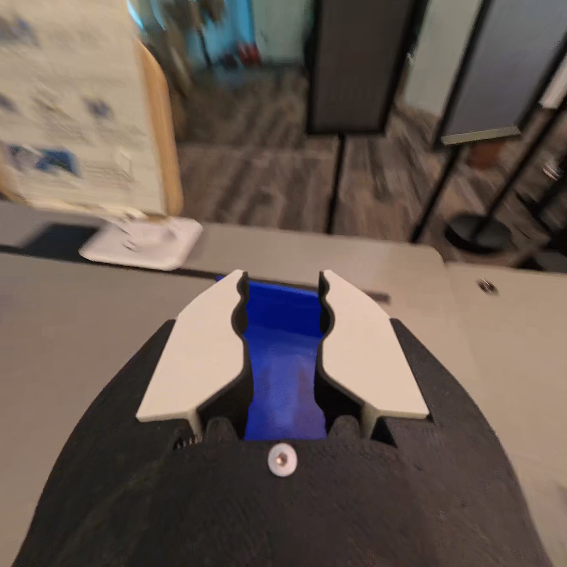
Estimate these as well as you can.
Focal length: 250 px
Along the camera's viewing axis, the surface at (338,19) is 55.9 cm out.
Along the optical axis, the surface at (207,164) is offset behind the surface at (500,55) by 203.8 cm.
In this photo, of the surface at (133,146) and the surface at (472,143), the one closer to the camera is the surface at (133,146).
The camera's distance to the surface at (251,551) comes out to 3.9 cm.
